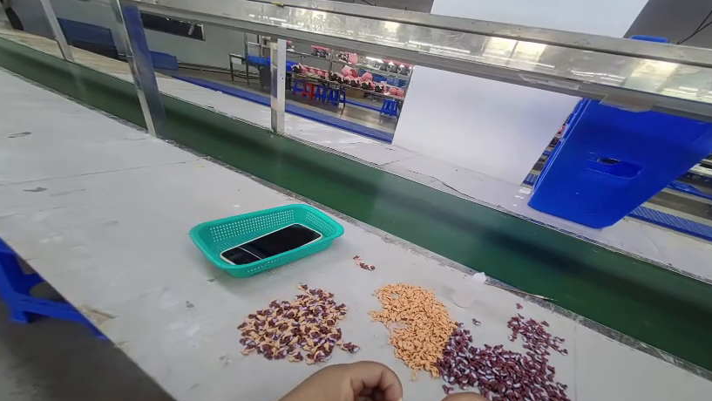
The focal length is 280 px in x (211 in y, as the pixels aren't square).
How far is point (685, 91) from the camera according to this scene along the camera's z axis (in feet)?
0.858

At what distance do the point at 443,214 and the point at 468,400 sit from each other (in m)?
0.581

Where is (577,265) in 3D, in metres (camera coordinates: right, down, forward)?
(0.539, 0.211, 0.593)

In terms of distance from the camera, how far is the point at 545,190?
851 mm

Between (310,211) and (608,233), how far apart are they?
968 mm

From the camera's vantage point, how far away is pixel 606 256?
657 mm

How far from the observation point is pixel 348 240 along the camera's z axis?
0.566m

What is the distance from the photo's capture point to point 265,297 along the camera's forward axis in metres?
0.421

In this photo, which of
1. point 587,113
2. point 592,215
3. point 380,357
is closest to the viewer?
point 380,357

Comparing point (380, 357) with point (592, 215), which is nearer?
point (380, 357)

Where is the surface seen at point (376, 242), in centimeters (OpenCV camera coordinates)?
(4.3, 11.6, 56.6)

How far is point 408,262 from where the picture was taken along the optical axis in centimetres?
51.9

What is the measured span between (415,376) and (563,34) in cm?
58.4

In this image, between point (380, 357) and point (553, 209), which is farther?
point (553, 209)

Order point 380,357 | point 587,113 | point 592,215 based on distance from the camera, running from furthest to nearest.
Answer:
point 592,215
point 587,113
point 380,357

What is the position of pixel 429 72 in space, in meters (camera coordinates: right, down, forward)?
(0.335, -0.766, 1.250)

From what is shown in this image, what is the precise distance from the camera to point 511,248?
0.629 metres

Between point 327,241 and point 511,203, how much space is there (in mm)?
703

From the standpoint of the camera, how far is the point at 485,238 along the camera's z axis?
0.657 meters

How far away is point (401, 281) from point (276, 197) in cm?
40.7

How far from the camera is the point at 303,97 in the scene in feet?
19.204

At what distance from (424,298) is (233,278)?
29.7 centimetres
